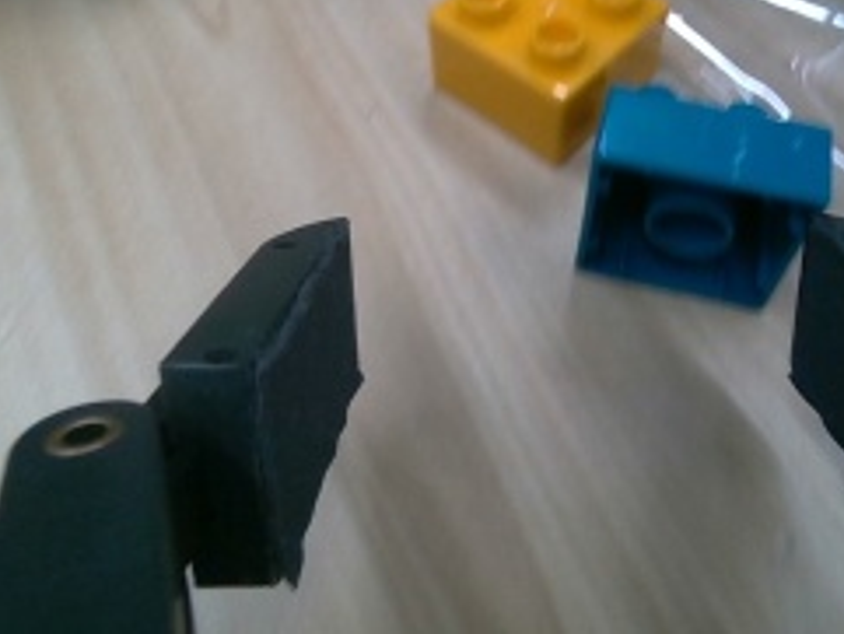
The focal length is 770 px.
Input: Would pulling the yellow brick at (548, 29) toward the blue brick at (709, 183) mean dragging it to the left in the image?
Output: no
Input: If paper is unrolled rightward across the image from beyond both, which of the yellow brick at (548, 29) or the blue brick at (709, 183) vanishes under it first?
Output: the yellow brick
